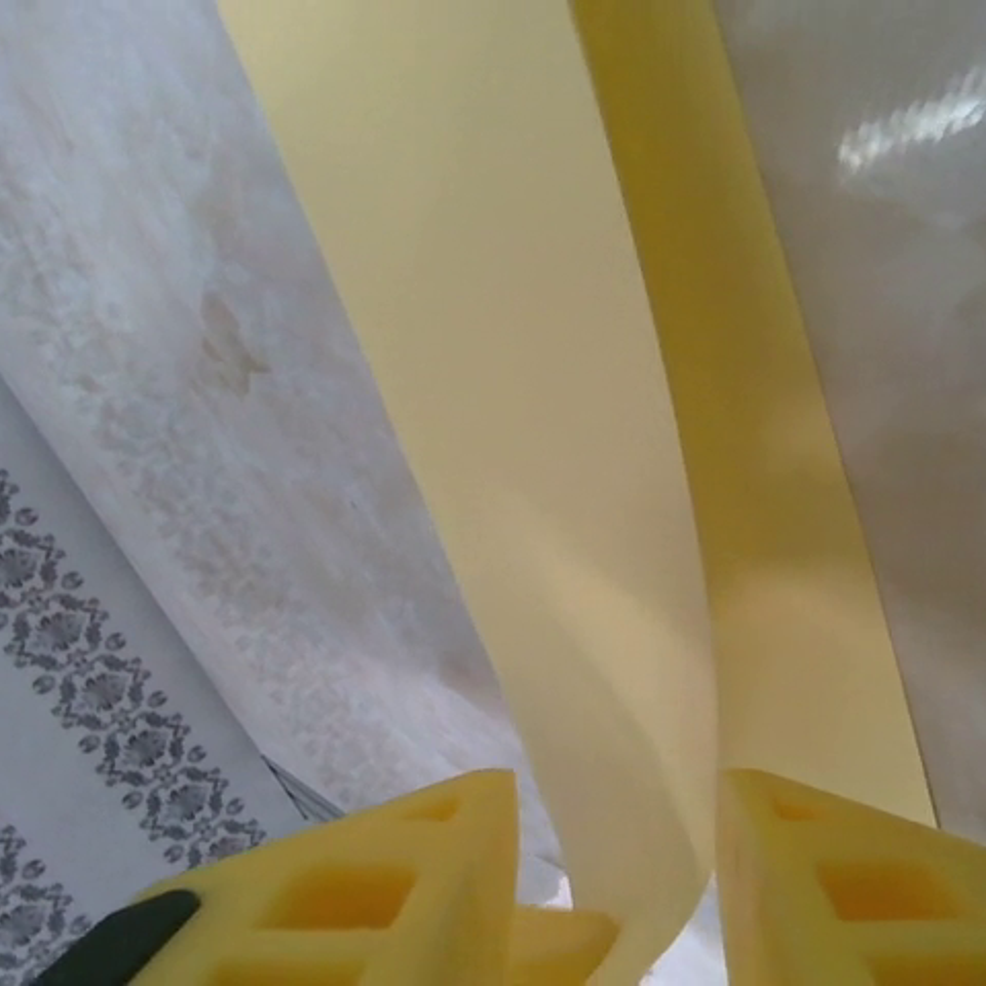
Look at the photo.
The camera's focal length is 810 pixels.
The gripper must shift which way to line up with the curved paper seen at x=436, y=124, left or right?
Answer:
left
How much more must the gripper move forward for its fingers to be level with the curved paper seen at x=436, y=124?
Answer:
0.059 m
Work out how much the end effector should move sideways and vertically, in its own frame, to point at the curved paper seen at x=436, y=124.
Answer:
left 0.026 m and up 0.071 m
